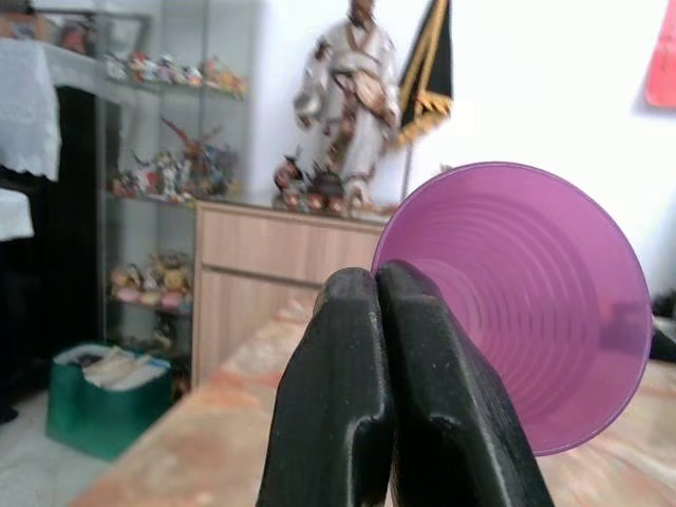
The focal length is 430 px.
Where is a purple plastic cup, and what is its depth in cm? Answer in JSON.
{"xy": [533, 268], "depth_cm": 14.1}
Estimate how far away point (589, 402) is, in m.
0.114
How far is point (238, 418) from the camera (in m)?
0.488
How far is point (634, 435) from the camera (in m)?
0.566
